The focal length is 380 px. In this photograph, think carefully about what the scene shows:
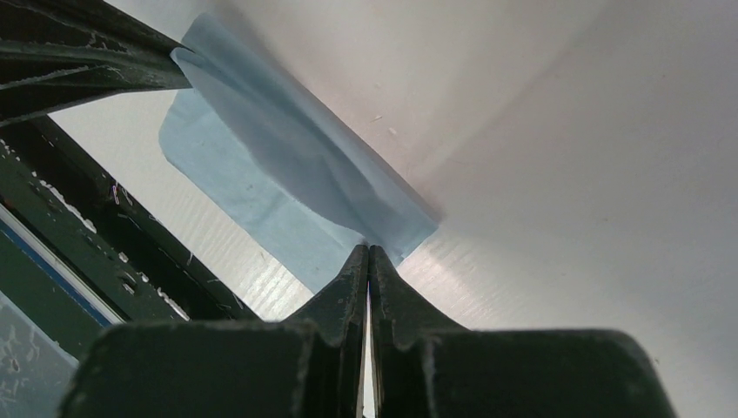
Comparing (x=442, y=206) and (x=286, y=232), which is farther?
(x=286, y=232)

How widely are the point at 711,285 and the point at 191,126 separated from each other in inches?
9.14

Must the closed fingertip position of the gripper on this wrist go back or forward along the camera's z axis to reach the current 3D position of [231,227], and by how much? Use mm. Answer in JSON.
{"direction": "forward", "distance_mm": 49}

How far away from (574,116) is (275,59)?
12.2cm

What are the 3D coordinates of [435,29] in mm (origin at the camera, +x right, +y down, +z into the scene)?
(24, -67, 139)

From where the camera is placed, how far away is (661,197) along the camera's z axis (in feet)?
0.437

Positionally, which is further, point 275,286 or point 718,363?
point 275,286

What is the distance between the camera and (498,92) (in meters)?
0.139

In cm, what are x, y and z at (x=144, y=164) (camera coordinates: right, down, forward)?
(-12.5, -2.5, 20.3)

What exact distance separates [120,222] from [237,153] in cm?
11.5

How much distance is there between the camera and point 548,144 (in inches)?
5.49

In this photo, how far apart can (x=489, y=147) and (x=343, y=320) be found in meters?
0.098

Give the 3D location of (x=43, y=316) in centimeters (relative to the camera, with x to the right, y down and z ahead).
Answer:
(-23.9, 7.8, 26.9)

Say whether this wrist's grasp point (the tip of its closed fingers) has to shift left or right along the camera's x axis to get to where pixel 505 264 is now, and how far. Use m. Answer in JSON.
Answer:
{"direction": "right", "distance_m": 0.058}

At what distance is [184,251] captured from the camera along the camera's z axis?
0.766 feet

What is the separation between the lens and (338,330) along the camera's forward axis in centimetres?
7.1

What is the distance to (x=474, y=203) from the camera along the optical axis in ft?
0.507

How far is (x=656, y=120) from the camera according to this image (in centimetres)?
12.7

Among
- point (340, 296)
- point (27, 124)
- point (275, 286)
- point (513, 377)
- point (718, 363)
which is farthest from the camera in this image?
point (27, 124)

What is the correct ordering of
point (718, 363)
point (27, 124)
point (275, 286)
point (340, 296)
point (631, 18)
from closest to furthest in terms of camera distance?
point (340, 296), point (631, 18), point (718, 363), point (275, 286), point (27, 124)

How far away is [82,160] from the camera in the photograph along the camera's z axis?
23.5 cm

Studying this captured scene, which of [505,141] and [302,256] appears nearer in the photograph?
[505,141]

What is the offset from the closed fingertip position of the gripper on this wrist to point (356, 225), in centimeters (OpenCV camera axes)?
(-0.5, -1.0, 2.1)

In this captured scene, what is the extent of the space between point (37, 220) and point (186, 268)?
10.4 cm

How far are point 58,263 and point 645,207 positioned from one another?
0.334 m

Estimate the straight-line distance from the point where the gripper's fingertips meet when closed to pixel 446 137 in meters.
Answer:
0.056

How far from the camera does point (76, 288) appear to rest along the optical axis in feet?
0.825
